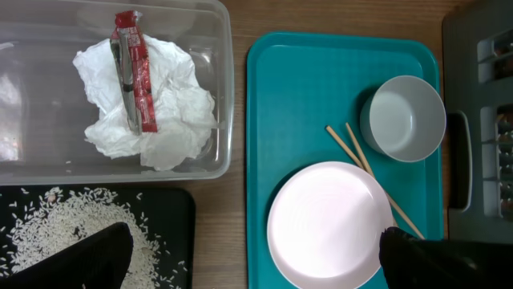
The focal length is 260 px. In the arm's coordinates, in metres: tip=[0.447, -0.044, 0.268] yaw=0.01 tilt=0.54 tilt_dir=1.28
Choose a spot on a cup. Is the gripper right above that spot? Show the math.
Cup: pixel (403, 120)
Where the gripper would land: (222, 180)
Error right in the picture ≈ 0.278 m
Error up in the picture ≈ 0.091 m
Picture right, in the arm's axes = (cos(yaw), sin(yaw)) = (cos(0.01), sin(0.01)) = (1.000, 0.010)
Picture up, in the arm's axes = (-sin(yaw), cos(yaw)) = (-0.010, 1.000)
Move = error right × picture right + error up × picture up = 0.278 × (1.000, 0.010) + 0.091 × (-0.010, 1.000) = (0.277, 0.094) m
Target = tip + move = (0.447, -0.044) + (0.277, 0.094) = (0.724, 0.050) m
Length of the move = √(0.277² + 0.094²) = 0.293 m
Lined up (within 0.02 m)? 0.293 ≥ 0.02, so no
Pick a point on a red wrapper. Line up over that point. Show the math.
Red wrapper: pixel (127, 18)
Where the gripper would land: (222, 180)
Error right in the picture ≈ -0.100 m
Error up in the picture ≈ 0.164 m
Picture right, in the arm's axes = (cos(yaw), sin(yaw)) = (cos(0.01), sin(0.01)) = (1.000, 0.010)
Picture up, in the arm's axes = (-sin(yaw), cos(yaw)) = (-0.010, 1.000)
Move = error right × picture right + error up × picture up = -0.100 × (1.000, 0.010) + 0.164 × (-0.010, 1.000) = (-0.102, 0.163) m
Target = tip + move = (0.447, -0.044) + (-0.102, 0.163) = (0.345, 0.119) m
Length of the move = √((-0.102)² + 0.163²) = 0.192 m
Lined up already (within 0.02 m)? 0.192 ≥ 0.02, so no
